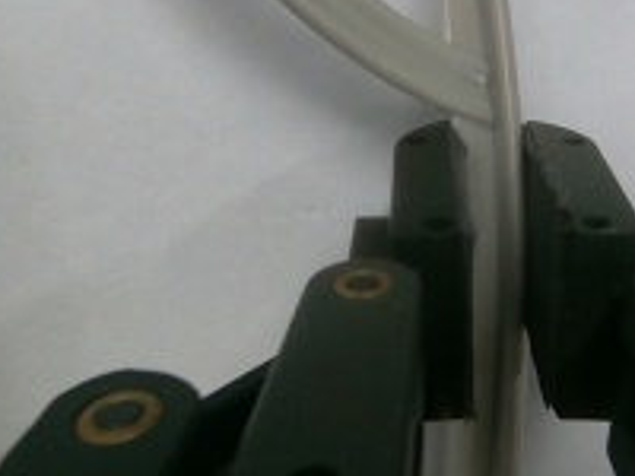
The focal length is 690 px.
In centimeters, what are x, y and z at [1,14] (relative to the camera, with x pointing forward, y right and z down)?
(10.9, -4.4, -3.2)

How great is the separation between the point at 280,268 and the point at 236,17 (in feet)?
0.127

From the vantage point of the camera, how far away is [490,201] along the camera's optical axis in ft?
0.308

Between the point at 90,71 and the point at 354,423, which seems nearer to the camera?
the point at 354,423

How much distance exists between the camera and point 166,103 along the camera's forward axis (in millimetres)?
107

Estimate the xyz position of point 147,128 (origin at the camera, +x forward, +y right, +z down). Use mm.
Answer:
(107, -24, -16)

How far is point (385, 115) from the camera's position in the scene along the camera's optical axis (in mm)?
106

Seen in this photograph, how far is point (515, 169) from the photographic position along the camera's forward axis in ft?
0.303

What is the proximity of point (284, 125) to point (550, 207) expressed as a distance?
4.5cm

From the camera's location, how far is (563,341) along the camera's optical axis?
0.250 feet

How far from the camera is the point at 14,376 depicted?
0.335ft

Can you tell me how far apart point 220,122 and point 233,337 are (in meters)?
0.032

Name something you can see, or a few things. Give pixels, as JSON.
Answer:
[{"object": "pale plastic hanger", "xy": [490, 58]}]

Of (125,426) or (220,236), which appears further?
(220,236)

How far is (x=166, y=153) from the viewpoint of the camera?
0.106 meters

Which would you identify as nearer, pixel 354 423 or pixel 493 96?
pixel 354 423

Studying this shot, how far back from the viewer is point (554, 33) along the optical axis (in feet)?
0.358

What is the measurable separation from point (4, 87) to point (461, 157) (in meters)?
0.066
